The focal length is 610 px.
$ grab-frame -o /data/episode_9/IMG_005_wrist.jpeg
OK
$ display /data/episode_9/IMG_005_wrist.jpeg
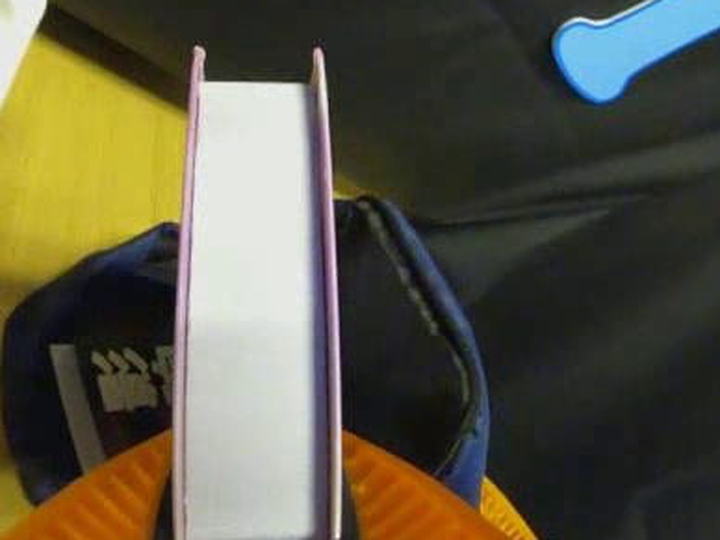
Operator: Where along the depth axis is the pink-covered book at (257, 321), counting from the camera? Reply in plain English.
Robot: 12.5 centimetres or so.
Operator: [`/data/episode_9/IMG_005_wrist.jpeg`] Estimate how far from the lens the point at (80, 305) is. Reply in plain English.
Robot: It's roughly 32.3 centimetres from the lens.
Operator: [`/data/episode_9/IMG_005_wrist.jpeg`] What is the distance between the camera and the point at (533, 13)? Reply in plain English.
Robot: That's 42.3 centimetres.
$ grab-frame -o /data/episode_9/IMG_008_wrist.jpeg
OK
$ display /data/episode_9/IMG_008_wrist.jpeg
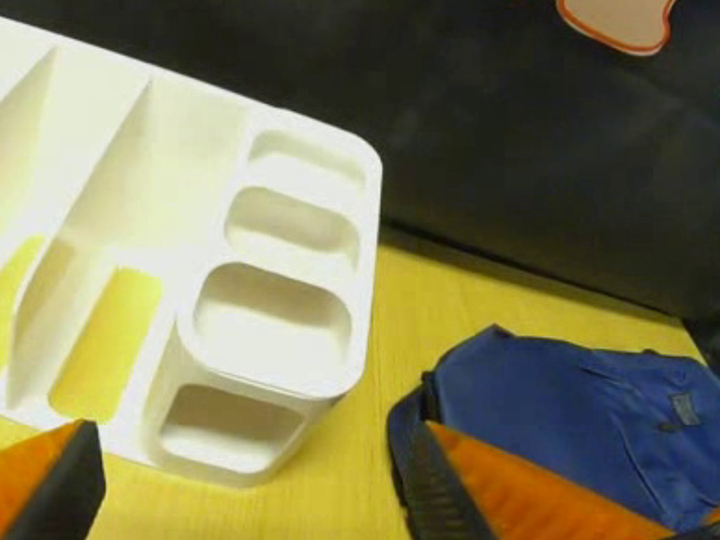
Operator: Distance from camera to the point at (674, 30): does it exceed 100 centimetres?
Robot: no
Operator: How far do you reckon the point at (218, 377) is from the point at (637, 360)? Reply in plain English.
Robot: Best guess: 48.6 centimetres.
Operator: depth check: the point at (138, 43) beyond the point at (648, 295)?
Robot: no
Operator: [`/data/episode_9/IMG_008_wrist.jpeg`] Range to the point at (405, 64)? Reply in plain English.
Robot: I'd say 48.3 centimetres.
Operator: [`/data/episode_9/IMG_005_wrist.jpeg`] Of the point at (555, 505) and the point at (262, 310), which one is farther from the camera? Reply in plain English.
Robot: I'd go with the point at (555, 505).
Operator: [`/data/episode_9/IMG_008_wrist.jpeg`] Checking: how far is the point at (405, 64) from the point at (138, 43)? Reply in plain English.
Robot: They're about 23.7 centimetres apart.
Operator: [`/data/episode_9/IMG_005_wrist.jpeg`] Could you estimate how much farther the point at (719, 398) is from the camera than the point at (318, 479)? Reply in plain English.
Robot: The gap is 57.8 centimetres.
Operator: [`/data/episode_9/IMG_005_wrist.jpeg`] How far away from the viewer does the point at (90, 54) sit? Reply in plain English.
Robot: The depth is 45.2 centimetres.
